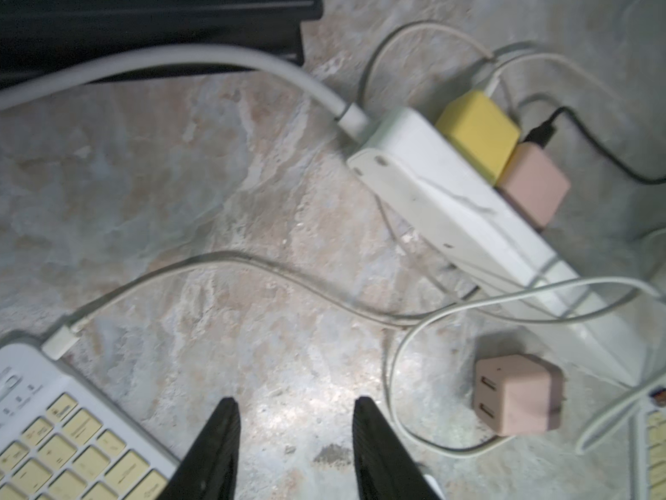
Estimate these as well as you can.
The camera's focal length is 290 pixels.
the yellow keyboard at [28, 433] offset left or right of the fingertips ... 5.7 in left
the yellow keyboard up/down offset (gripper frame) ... 2.6 in down
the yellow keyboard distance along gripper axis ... 1.3 in
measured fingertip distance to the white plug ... 5.5 in
